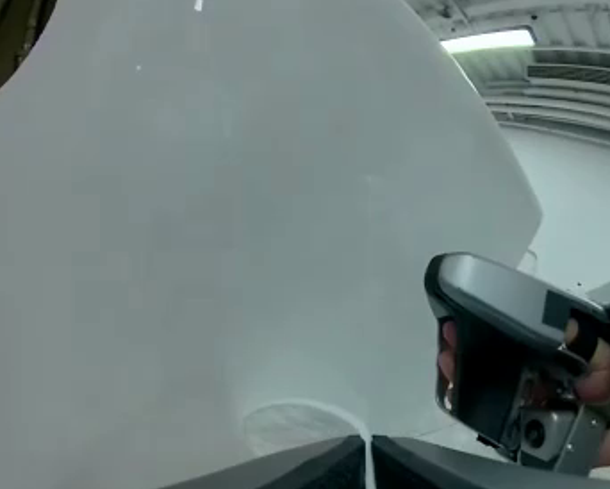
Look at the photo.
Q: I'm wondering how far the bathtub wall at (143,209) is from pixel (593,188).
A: 135.5 inches.
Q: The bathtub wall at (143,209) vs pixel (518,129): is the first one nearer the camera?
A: Yes.
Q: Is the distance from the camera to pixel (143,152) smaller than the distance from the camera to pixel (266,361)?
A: Yes.
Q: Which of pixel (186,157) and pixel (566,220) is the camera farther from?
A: Pixel (566,220).
